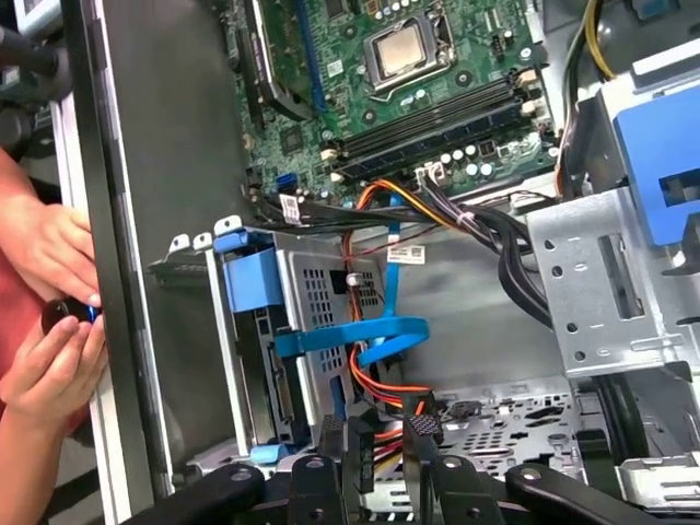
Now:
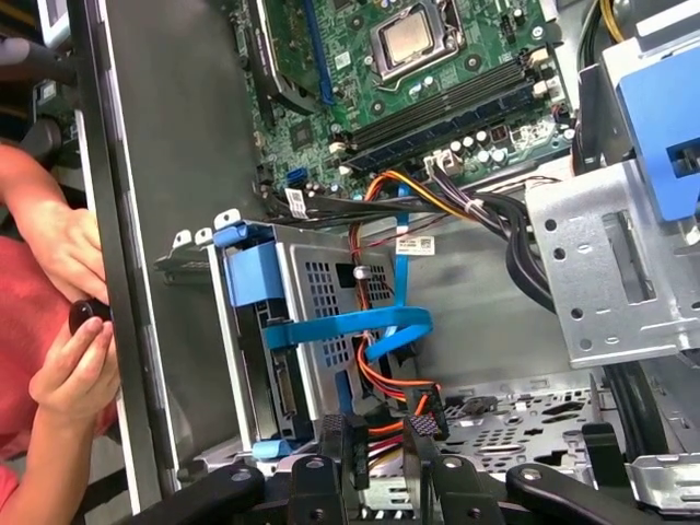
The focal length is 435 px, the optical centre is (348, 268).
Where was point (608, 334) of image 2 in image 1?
[600, 347]
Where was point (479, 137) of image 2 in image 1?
[468, 151]
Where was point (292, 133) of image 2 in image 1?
[282, 138]
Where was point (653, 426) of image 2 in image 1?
[636, 431]
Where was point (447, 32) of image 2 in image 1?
[440, 47]
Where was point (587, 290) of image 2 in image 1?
[582, 306]
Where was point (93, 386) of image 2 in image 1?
[67, 387]
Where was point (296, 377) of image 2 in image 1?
[295, 383]
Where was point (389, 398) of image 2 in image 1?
[379, 402]
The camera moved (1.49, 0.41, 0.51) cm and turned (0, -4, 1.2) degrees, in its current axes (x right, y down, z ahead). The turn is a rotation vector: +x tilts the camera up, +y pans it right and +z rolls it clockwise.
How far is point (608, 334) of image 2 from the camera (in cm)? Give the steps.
Match in image 1: (600, 347)
Lens distortion: small
With the camera's turn undone = (600, 347) rotated by (0, 4, -1.2) degrees = (644, 345)
Parallax in x = 644 − 608 = 36 px
Pixels from centre = 644 − 348 = 296 px
Depth = (focal length × move right − pixels from centre × move ahead) ÷ parallax = (435 × 1.49 − 296 × 0.51) ÷ 36 = (648.15 − 150.96) ÷ 36 = 497.19 ÷ 36 = 13.8 cm
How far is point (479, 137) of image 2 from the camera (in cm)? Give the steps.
Match in image 1: (468, 151)
Lens distortion: small
With the camera's turn undone = (468, 151) rotated by (0, 4, -1.2) degrees = (499, 146)
Parallax in x = 499 − 479 = 20 px
Pixels from centre = 499 − 348 = 151 px
Depth = (focal length × move right − pixels from centre × move ahead) ÷ parallax = (435 × 1.49 − 151 × 0.51) ÷ 20 = (648.15 − 77.01) ÷ 20 = 571.14 ÷ 20 = 28.6 cm
